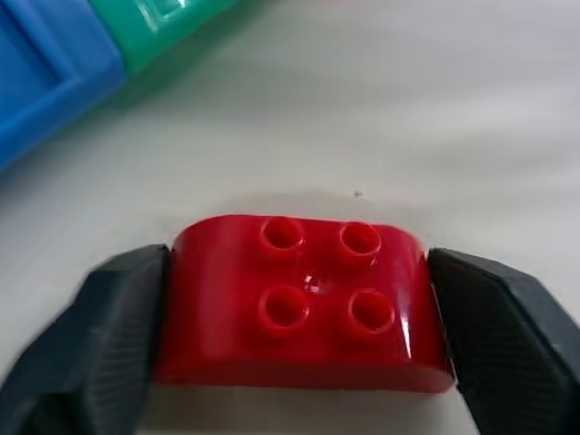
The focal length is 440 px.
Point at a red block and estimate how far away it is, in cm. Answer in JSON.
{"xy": [285, 303], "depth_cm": 8.2}
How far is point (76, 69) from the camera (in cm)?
9.5
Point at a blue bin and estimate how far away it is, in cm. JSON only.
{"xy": [16, 55], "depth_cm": 8.9}
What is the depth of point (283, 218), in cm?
9.1
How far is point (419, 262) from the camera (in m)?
0.096
